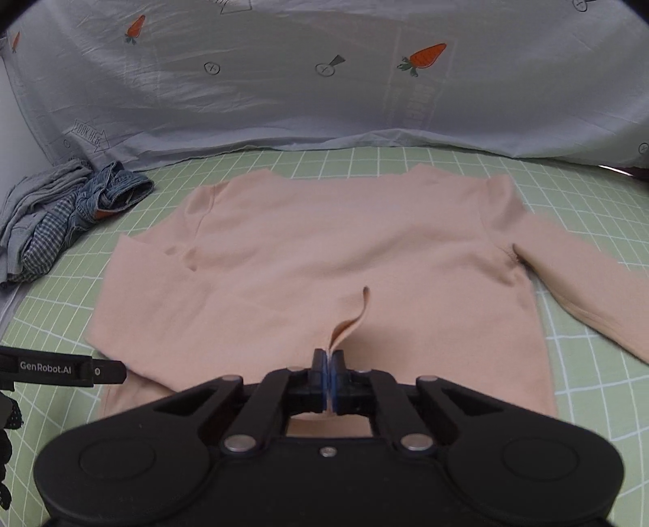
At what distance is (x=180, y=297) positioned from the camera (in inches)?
9.37

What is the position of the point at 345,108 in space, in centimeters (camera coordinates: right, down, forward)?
(2.1, -26.5, 41.2)

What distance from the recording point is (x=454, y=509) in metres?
0.037

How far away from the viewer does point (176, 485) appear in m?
0.039

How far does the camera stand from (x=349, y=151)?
43.3 cm

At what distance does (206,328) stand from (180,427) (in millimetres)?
181

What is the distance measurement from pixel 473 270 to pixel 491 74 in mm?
300

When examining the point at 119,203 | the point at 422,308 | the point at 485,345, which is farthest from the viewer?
the point at 119,203

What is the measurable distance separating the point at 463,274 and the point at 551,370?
0.114m

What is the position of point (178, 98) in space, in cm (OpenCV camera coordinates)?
(-27.6, -33.1, 42.2)

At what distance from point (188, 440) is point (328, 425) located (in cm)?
12.1

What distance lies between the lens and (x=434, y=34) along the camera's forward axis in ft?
0.903

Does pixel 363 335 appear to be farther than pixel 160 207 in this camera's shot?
No

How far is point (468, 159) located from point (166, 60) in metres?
0.527

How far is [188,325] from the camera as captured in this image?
224 millimetres

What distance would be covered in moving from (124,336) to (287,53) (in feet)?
1.351

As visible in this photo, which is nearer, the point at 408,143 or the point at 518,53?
the point at 518,53

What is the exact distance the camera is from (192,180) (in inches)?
17.43

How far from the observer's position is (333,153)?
0.433m

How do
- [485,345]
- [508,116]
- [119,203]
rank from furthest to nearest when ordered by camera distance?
[119,203] → [508,116] → [485,345]

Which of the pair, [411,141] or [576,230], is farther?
[411,141]

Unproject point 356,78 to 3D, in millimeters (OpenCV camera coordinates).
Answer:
(36, -289, 359)

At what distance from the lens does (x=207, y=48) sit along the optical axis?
33.9 cm
